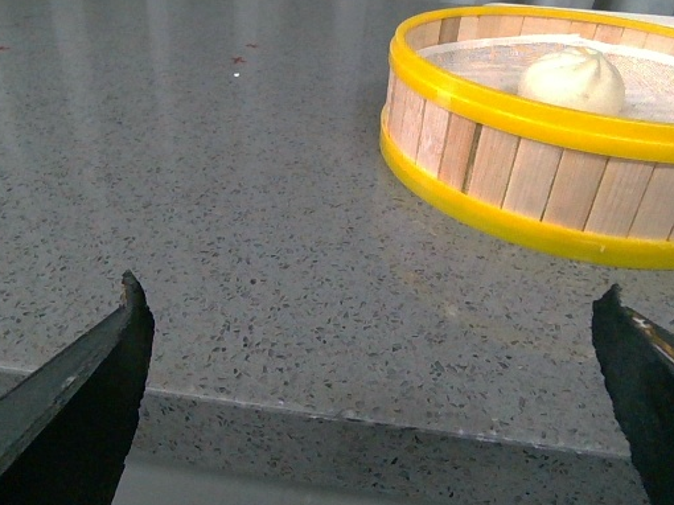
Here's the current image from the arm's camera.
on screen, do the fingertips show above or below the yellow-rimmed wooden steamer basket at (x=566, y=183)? below
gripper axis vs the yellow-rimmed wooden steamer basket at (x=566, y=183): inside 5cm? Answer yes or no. no
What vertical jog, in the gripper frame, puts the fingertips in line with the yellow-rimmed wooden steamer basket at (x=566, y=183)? 3.4cm down
